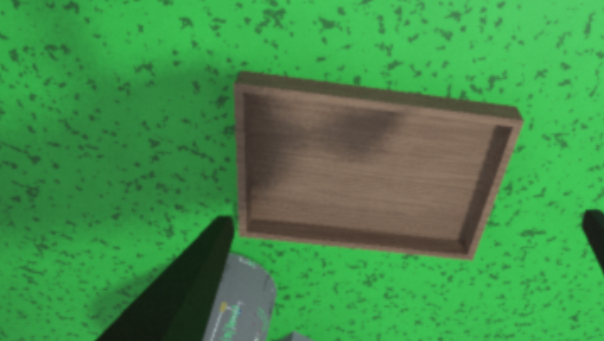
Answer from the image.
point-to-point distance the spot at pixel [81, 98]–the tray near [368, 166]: 16.2 cm
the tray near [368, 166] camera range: 25.6 cm
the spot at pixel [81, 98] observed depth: 26.2 cm
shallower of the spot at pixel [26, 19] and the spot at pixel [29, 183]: the spot at pixel [26, 19]
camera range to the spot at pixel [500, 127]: 22.6 cm
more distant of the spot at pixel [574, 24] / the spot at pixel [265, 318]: the spot at pixel [265, 318]
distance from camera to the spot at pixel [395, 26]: 20.6 cm
